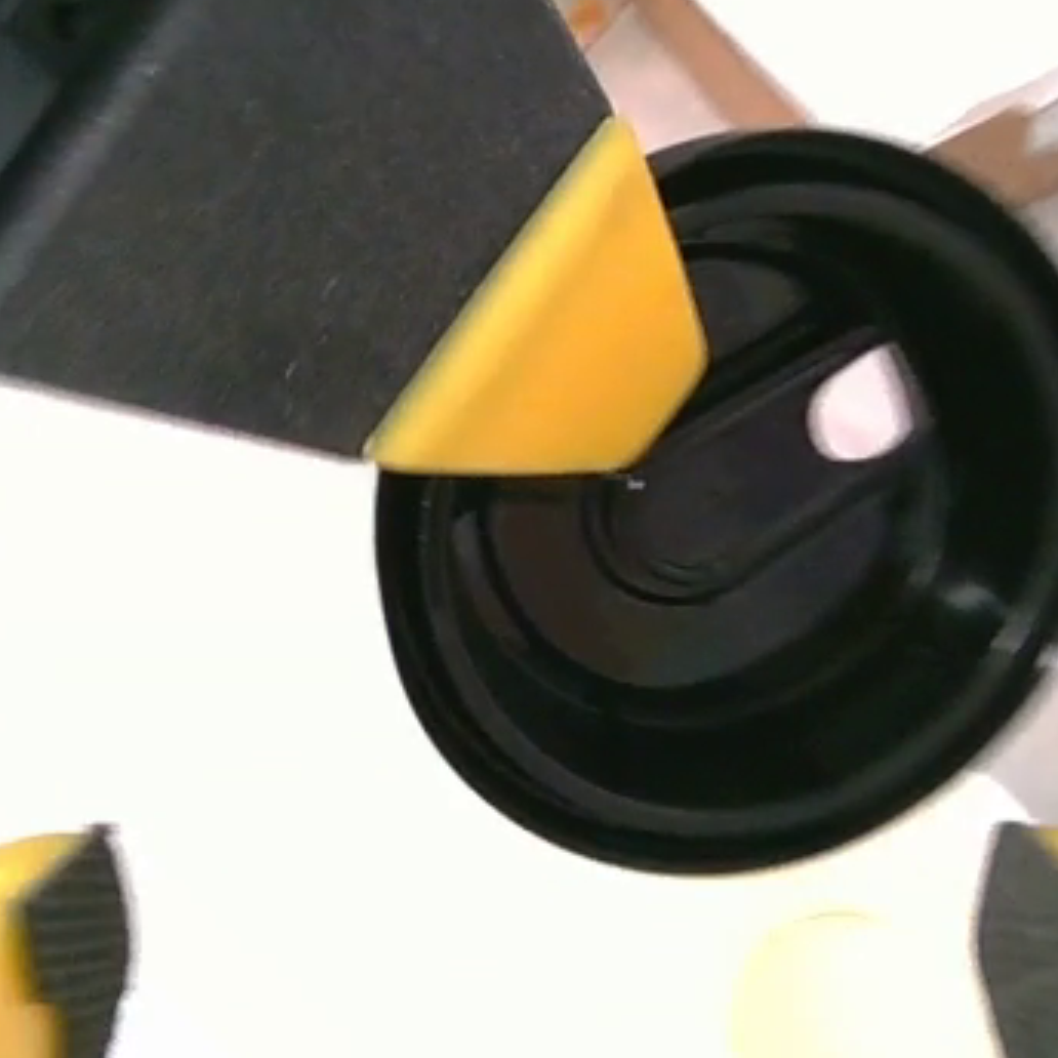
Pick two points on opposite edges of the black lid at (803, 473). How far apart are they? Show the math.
Real size ~ 8.8 cm
Endpoints: (512, 817), (1018, 221)
Apparent size = sqrt((1018 - 512)**2 + (817 - 221)**2) = 782 px
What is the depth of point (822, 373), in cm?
15.4
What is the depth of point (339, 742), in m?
0.40
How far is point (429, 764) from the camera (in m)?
0.38
